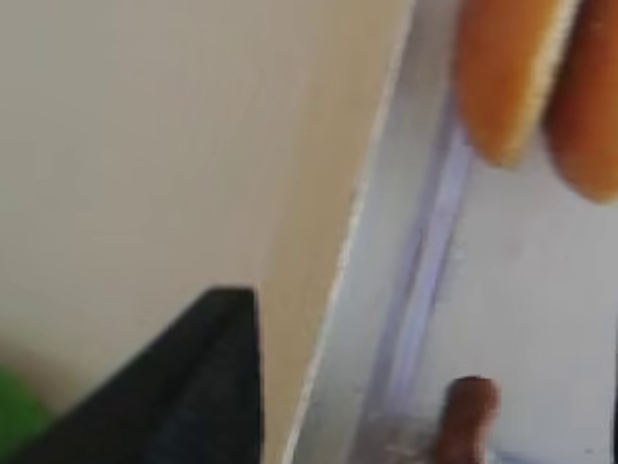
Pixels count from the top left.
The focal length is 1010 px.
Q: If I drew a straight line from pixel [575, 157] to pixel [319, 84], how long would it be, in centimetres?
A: About 11.6 centimetres.
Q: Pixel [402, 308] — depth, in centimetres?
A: About 35.2 centimetres.
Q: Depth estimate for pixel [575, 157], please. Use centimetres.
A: About 26.7 centimetres.
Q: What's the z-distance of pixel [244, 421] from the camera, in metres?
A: About 0.116 metres.
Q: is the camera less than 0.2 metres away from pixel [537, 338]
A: Nope.
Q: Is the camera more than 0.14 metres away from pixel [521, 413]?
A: Yep.
